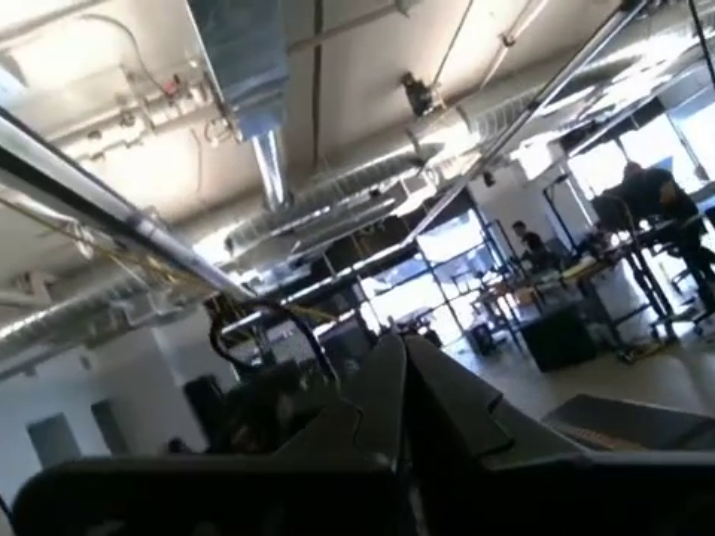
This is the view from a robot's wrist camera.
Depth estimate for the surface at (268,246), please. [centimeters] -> 501.0 cm
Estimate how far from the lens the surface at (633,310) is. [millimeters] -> 4903 mm
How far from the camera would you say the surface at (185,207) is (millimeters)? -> 4116 mm
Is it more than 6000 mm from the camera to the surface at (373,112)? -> no
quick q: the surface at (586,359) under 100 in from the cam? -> no
